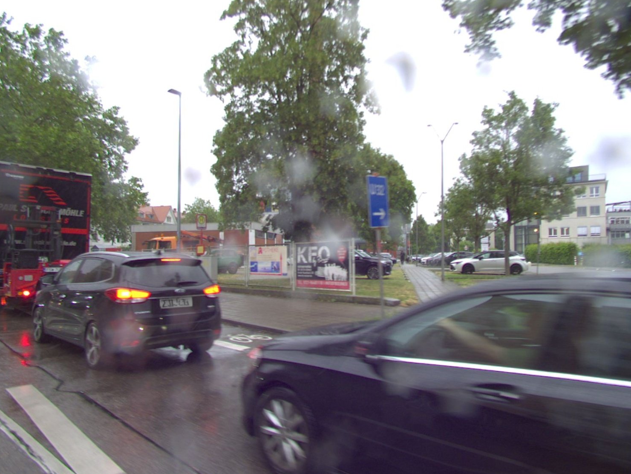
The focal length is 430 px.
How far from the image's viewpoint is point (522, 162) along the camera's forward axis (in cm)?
1933

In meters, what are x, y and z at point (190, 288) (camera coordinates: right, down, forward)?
(-1.79, 0.71, 6.02)

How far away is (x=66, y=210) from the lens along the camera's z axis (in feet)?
41.2

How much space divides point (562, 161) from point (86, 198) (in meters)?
19.6

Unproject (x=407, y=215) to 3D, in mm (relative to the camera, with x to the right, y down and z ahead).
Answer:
(8528, -1945, 39847)

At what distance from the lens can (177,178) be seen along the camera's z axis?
62.1ft

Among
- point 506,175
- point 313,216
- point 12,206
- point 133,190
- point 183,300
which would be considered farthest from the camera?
point 133,190

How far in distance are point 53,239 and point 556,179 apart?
66.6 feet

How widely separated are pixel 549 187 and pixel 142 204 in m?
24.9

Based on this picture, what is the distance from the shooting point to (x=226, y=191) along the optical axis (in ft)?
52.6

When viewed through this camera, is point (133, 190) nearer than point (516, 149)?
No

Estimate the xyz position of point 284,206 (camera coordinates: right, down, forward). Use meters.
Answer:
(-1.37, -1.29, 18.65)

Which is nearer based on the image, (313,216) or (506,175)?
(313,216)

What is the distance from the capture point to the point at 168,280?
581cm

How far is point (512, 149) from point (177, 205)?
656 inches

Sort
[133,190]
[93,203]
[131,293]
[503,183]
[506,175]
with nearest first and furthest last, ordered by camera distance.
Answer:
[131,293] < [93,203] < [506,175] < [503,183] < [133,190]

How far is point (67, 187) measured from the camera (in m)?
12.5

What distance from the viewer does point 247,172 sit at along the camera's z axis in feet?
54.4

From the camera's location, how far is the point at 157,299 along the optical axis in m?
5.53

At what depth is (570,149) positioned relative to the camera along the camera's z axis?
19878 mm

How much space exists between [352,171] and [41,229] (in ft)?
33.3

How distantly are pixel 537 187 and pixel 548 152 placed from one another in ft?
6.22
